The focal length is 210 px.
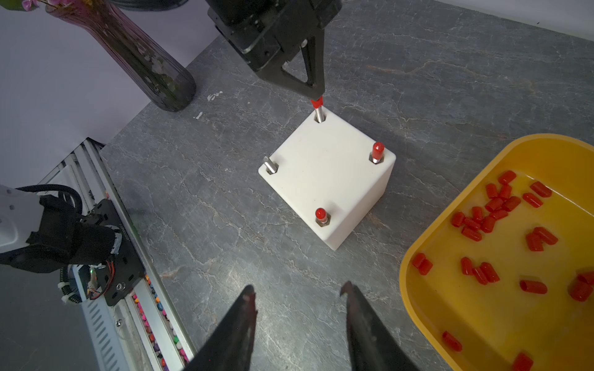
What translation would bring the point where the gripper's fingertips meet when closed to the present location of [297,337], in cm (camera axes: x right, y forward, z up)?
(-0.2, 17.2, -13.7)

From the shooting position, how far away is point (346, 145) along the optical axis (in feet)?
0.734

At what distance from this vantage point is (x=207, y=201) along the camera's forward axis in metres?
0.374

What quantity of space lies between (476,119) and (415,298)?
0.848 feet

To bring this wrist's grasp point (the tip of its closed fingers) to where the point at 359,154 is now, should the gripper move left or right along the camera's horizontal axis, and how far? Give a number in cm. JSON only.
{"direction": "right", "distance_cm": 6.3}

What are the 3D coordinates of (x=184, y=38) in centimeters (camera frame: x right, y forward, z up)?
(-29.0, 52.8, 33.6)

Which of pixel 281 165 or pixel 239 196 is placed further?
pixel 239 196

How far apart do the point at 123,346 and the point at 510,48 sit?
0.753 m

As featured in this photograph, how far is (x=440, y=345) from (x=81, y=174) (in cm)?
71.7

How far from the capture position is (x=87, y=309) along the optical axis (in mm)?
354

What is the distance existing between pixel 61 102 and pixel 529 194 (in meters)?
0.851

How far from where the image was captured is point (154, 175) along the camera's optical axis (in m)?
0.428

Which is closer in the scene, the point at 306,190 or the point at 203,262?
the point at 306,190

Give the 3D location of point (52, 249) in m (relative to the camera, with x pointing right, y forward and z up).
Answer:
(-0.334, 0.282, -0.088)

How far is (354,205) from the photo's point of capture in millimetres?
201

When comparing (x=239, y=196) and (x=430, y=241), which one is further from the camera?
(x=239, y=196)

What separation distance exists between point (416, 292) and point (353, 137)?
0.190 m

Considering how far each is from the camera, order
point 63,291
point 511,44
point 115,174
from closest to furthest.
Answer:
point 511,44
point 63,291
point 115,174

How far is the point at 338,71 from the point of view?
40.9 cm

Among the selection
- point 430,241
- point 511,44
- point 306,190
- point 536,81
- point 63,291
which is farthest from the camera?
point 63,291

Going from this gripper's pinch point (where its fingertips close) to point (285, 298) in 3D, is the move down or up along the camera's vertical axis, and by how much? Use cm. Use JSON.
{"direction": "down", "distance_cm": 10.1}

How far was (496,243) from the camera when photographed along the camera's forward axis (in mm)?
250

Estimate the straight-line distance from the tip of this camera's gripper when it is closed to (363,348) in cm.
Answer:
3.7

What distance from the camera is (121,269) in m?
0.357

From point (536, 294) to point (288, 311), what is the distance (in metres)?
0.281

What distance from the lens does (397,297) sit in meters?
0.257

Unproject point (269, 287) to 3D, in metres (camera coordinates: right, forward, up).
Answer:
(-0.041, 0.296, -0.143)
